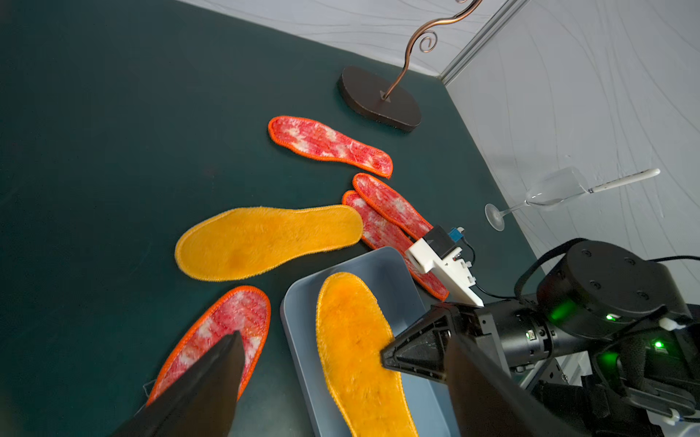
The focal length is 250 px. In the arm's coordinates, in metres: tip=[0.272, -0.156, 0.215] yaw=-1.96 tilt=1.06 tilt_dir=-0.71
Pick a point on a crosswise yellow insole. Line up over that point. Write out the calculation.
Crosswise yellow insole: pixel (246, 240)
Spot straight below the gripper: (248, 355)
Error right in the picture: about -0.024 m
Error up in the picture: about 0.112 m
Picture right, in the arm's axes = (cos(yaw), sin(yaw)) = (cos(-1.96), sin(-1.96)) = (-0.379, -0.925)
Picture up, in the arm's axes = (-sin(yaw), cos(yaw)) = (0.925, -0.379)
Move = error right * picture right + error up * picture up = -0.024 * (-0.379, -0.925) + 0.112 * (0.925, -0.379) = (0.113, -0.020) m
Goal = tip + move = (0.272, -0.156) + (0.113, -0.020) = (0.385, -0.176) m
Distance to move = sqrt(0.113^2 + (-0.020)^2) = 0.115 m
Already lined up (within 0.02 m)? 0.115 >= 0.02, so no
